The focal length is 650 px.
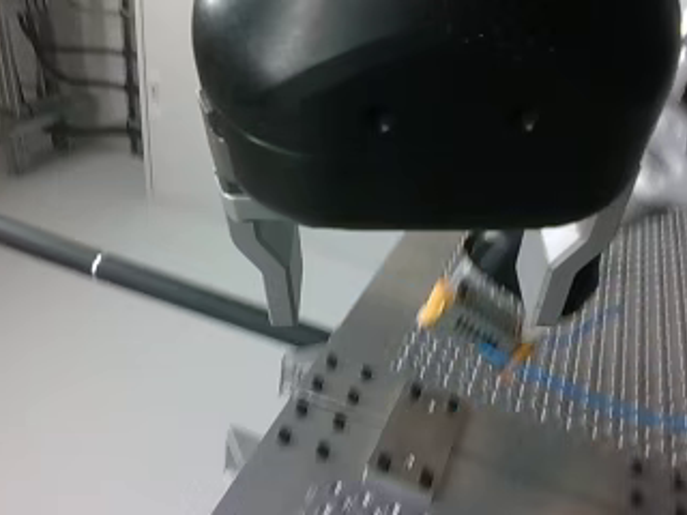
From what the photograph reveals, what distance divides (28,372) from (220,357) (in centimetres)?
41.0

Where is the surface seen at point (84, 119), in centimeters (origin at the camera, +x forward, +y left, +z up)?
(228.0, 88.0, 47.1)

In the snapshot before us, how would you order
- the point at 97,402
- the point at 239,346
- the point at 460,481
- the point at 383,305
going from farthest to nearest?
the point at 239,346 > the point at 97,402 > the point at 383,305 > the point at 460,481

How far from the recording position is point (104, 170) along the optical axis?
2187 millimetres

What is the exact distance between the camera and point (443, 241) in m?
0.719

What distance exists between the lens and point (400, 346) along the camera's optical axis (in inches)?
21.93

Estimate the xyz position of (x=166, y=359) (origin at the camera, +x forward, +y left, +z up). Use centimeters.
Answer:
(153.9, 41.4, -23.9)

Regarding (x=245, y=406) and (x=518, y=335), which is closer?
(x=518, y=335)

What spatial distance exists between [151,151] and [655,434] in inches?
68.61

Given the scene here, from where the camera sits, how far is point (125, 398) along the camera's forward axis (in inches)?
56.13

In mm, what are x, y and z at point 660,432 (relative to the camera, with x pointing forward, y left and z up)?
(505, -250, -138)

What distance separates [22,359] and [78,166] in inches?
34.94

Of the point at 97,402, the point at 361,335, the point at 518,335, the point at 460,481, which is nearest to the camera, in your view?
the point at 518,335

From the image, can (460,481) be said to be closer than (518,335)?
No

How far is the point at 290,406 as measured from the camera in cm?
48.2

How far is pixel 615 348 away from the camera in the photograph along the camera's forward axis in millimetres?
591

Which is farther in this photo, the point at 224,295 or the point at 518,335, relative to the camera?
the point at 224,295

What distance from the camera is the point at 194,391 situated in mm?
1462

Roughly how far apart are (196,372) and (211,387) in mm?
60

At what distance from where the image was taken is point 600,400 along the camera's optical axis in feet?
1.730

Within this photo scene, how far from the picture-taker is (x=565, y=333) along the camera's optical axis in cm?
60.2

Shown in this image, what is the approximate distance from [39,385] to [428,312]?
1.291 meters

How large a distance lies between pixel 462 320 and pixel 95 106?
217.8 centimetres
